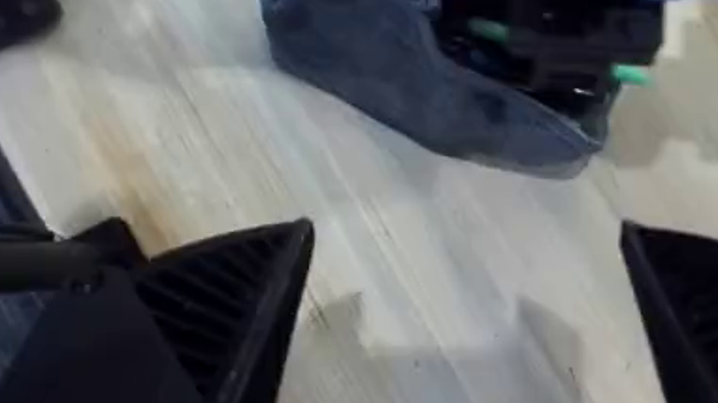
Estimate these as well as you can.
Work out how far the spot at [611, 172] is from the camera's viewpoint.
Its depth is about 45.4 cm.

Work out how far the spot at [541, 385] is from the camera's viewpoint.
Its depth is about 44.0 cm.

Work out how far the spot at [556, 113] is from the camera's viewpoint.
Its depth is about 37.6 cm.

